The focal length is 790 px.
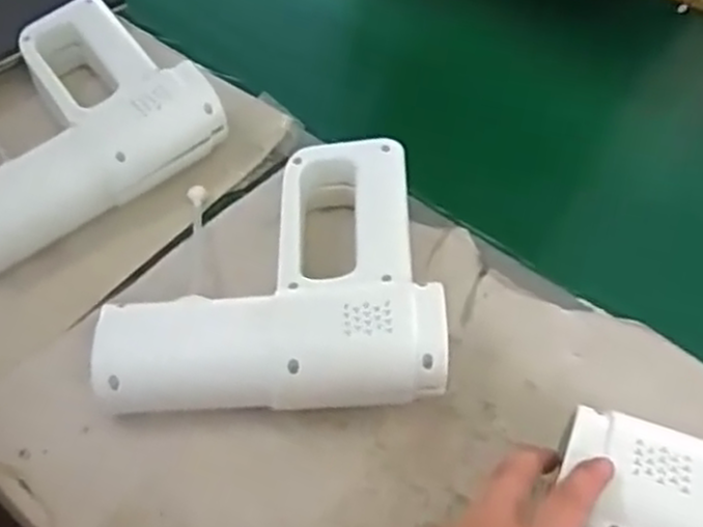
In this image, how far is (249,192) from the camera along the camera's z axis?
0.61 meters

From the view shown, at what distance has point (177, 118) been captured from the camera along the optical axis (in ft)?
1.88

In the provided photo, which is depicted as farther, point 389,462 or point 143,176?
point 143,176

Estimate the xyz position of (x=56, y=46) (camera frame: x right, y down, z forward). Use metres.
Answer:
(-0.255, -0.187, 0.654)

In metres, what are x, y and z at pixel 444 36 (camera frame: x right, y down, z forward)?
(0.107, -0.262, 0.913)

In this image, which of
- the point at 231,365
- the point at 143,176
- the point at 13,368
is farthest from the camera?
the point at 143,176

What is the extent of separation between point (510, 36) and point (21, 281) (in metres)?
0.61

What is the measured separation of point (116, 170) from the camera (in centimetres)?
54.8

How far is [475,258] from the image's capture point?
0.57 meters

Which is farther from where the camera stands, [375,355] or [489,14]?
[489,14]

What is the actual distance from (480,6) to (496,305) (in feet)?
1.57

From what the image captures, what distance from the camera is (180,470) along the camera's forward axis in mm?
470

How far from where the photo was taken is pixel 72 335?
53.0 centimetres

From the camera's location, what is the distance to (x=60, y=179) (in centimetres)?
52.4

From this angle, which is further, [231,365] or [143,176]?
[143,176]

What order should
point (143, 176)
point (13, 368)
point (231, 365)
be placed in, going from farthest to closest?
point (143, 176) → point (13, 368) → point (231, 365)

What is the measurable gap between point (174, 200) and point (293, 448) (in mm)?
211

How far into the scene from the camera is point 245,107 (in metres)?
0.64

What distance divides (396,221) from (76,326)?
0.757 ft

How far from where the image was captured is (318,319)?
0.47 metres

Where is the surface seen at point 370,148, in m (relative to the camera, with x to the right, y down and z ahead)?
(0.013, -0.081, 0.557)

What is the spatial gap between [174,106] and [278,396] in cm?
23.7

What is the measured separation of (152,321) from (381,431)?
155mm
